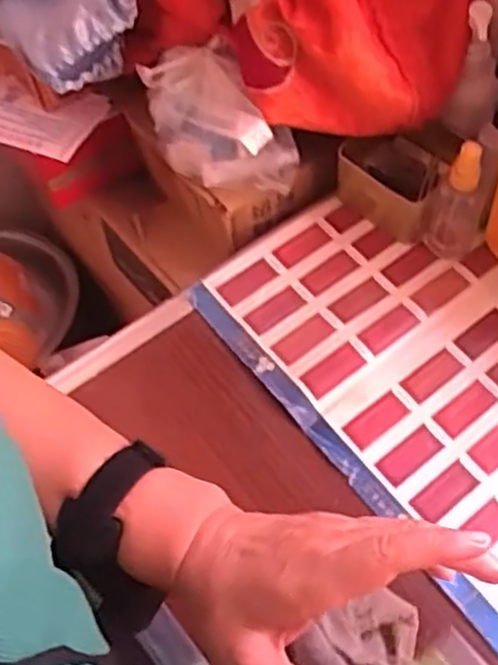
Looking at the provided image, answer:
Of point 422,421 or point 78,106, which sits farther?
point 78,106

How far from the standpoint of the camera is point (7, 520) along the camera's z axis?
0.877 ft

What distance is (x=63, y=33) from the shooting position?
648mm

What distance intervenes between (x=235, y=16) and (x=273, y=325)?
0.253 meters

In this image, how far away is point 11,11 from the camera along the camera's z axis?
67.8 centimetres

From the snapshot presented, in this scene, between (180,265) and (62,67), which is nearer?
(62,67)

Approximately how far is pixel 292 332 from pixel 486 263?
190mm

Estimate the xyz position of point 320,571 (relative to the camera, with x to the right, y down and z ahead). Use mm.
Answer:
(35, 111, 348)

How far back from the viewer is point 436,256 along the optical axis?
659 millimetres

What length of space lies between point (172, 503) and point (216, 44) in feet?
1.373

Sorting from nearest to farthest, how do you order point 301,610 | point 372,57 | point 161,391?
point 301,610 → point 372,57 → point 161,391

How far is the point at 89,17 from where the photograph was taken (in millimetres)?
648

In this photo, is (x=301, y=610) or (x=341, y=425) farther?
(x=341, y=425)

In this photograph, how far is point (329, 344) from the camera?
622 millimetres

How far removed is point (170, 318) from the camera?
65.9cm

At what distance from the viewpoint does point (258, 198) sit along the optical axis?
0.693m

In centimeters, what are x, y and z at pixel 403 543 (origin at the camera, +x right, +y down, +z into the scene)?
(7.1, 9.6, 33.4)

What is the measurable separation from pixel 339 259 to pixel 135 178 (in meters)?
0.304

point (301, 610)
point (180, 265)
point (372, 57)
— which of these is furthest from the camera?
point (180, 265)

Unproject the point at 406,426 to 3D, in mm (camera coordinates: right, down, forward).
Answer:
(127, 75, 585)

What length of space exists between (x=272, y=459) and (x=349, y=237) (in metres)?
0.219

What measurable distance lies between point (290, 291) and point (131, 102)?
0.890ft

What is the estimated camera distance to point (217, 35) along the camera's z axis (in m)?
0.643
